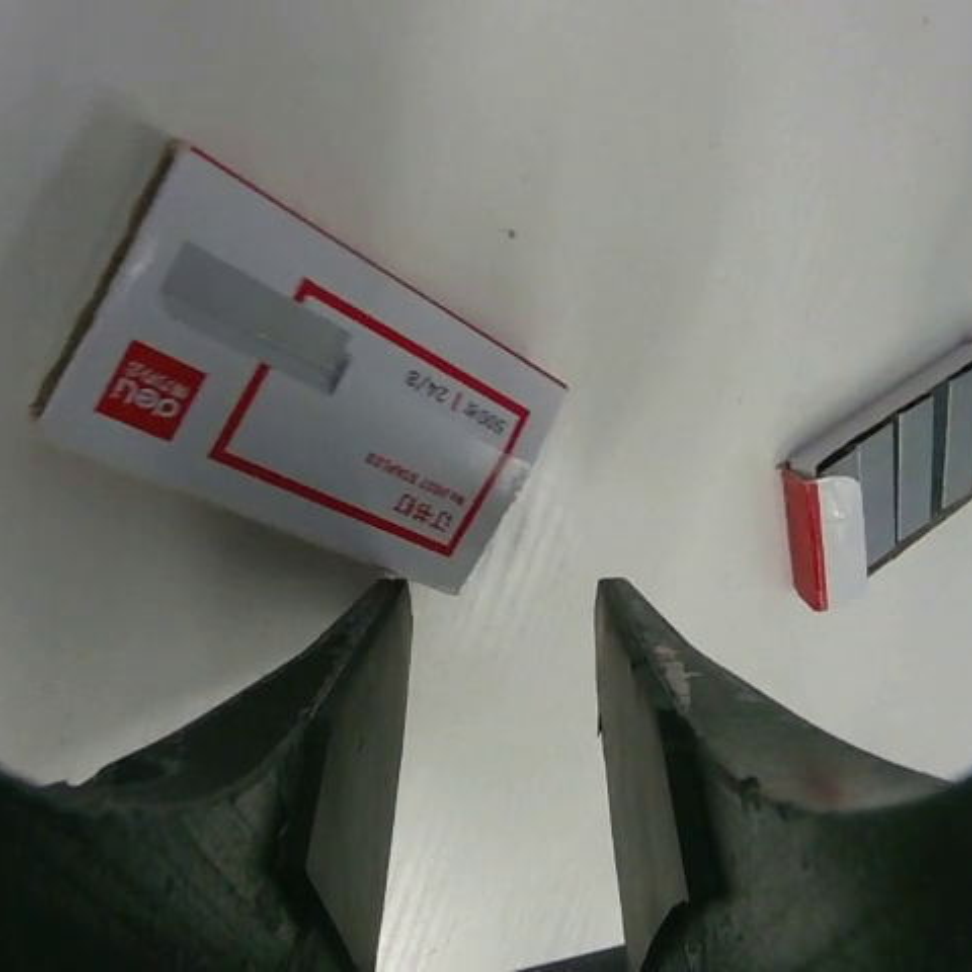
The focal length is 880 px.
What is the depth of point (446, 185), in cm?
13.1
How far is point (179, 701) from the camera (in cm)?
13.5
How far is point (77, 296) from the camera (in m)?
0.11
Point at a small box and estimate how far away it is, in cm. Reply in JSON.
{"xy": [268, 379], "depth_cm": 11.5}
